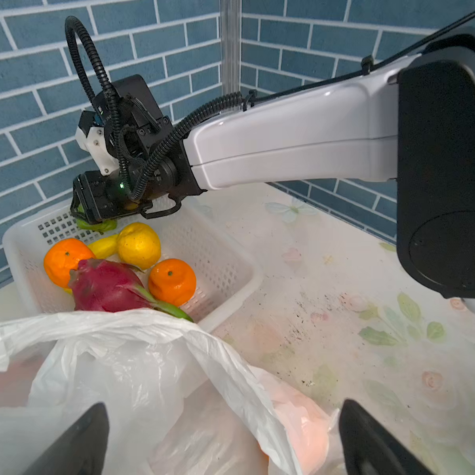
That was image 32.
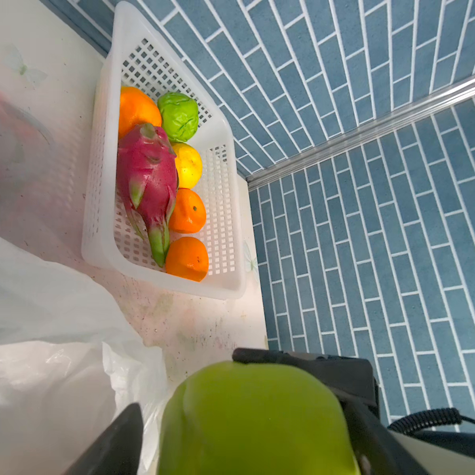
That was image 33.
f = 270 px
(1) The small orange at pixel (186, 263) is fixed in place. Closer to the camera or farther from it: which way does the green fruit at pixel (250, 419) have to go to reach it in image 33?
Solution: farther
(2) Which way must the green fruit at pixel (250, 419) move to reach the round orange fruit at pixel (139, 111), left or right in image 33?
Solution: left
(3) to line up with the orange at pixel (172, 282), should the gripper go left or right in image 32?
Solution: left
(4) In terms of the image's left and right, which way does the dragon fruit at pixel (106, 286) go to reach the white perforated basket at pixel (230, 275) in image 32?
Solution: right
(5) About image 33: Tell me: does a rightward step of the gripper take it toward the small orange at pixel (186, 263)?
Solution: no
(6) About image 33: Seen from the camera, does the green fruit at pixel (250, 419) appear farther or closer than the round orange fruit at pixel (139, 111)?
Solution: closer
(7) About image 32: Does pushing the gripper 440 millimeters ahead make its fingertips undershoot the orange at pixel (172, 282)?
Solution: no
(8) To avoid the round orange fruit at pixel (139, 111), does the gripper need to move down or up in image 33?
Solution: down
